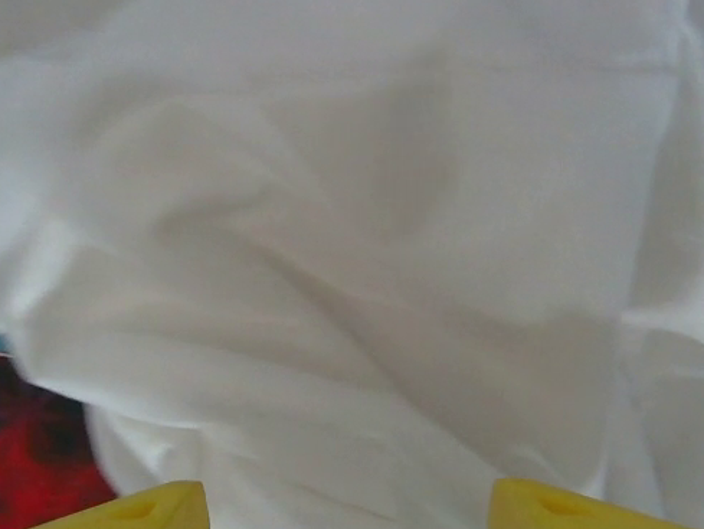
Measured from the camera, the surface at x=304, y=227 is 15.4 cm away.
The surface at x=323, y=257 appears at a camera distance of 15.4 cm.
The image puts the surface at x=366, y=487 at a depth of 16.1 cm.
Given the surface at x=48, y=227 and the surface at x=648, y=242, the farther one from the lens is the surface at x=48, y=227.
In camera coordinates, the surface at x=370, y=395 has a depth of 15.7 cm.
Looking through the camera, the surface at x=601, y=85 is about 13.3 cm away.
